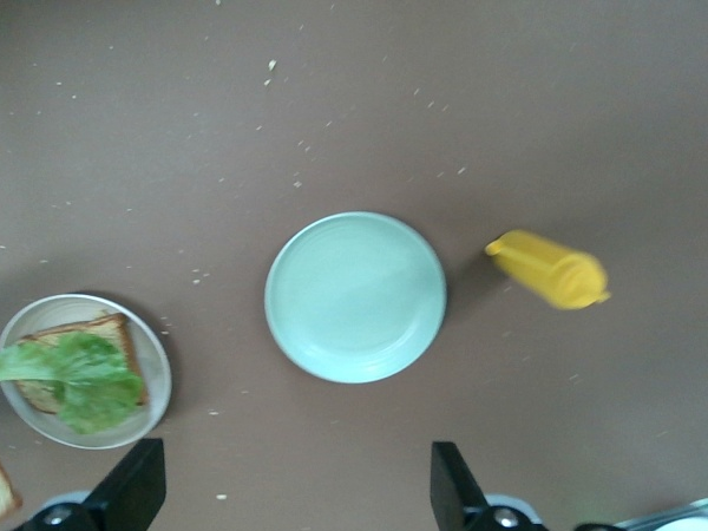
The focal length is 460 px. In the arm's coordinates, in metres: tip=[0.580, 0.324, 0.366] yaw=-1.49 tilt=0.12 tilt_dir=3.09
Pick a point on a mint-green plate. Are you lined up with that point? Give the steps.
Mint-green plate: pixel (354, 296)
Where the gripper would land: (325, 263)
Offset right in the image ≈ 0.033 m
Offset up in the image ≈ -0.040 m
Image right, in the arm's axes = (cos(yaw), sin(yaw)) = (cos(-1.49), sin(-1.49)) = (0.081, -0.997)
Image up, in the arm's axes = (-sin(yaw), cos(yaw)) = (0.997, 0.081)
Move = offset right · image right + offset up · image up = 0.033 · (0.081, -0.997) + (-0.040) · (0.997, 0.081) = (-0.037, -0.036) m
Target = tip + move = (0.580, 0.324) + (-0.037, -0.036) = (0.543, 0.288) m
Distance to move = √((-0.037)² + (-0.036)²) = 0.052 m
Lined up (within 0.02 m)? 0.052 ≥ 0.02, so no
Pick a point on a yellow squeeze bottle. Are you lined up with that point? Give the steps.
Yellow squeeze bottle: pixel (549, 269)
Where the gripper would land: (325, 263)
Offset right in the image ≈ 0.199 m
Offset up in the image ≈ 0.016 m
Image right, in the arm's axes = (cos(yaw), sin(yaw)) = (cos(-1.49), sin(-1.49)) = (0.081, -0.997)
Image up, in the arm's axes = (-sin(yaw), cos(yaw)) = (0.997, 0.081)
Move = offset right · image right + offset up · image up = 0.199 · (0.081, -0.997) + 0.016 · (0.997, 0.081) = (0.032, -0.197) m
Target = tip + move = (0.580, 0.324) + (0.032, -0.197) = (0.612, 0.127) m
Distance to move = √(0.032² + (-0.197)²) = 0.200 m
Lined up (within 0.02 m)? 0.200 ≥ 0.02, so no
